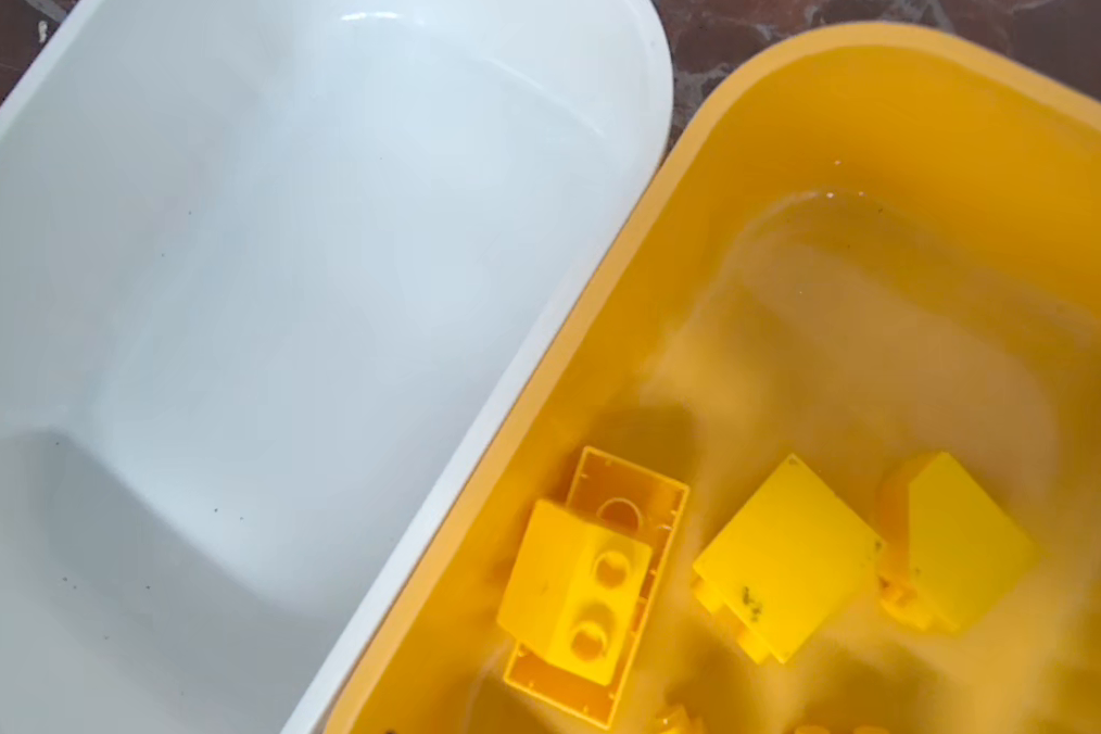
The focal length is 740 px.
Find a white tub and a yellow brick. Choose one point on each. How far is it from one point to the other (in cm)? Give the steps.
White tub: pixel (157, 395), depth: about 25.0 cm
Yellow brick: pixel (787, 562), depth: about 18.7 cm
Difference in the image plane: about 20.2 cm
Depth difference = 25.0 - 18.7 = 6.3 cm
Total distance = sqrt(difference in the image plane^2 + depth difference^2) = sqrt(20.2^2 + 6.3^2) = 21.2 cm
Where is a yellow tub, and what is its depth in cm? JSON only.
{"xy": [918, 260], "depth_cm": 22.7}
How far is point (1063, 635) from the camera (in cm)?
20.4
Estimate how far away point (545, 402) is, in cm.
17.0
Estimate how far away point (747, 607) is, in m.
0.186
